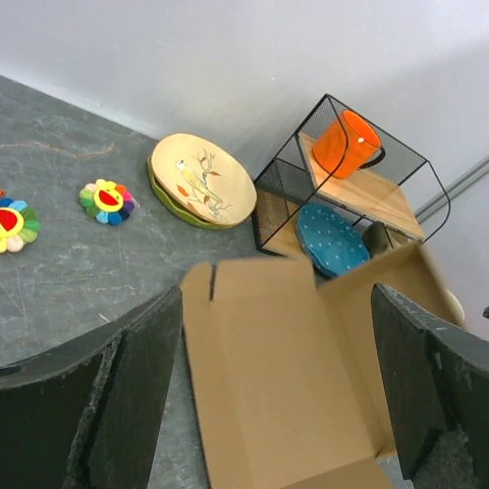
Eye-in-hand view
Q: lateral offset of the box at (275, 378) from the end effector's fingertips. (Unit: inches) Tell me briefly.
From here, 0.2 in left.

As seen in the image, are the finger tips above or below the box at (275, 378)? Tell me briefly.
The finger tips appear above the box at (275, 378) in the image.

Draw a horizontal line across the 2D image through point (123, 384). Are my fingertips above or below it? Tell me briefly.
In the 2D image, the fingertips are above point (123, 384).

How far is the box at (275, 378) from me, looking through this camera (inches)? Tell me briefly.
Close to 21.3 in.

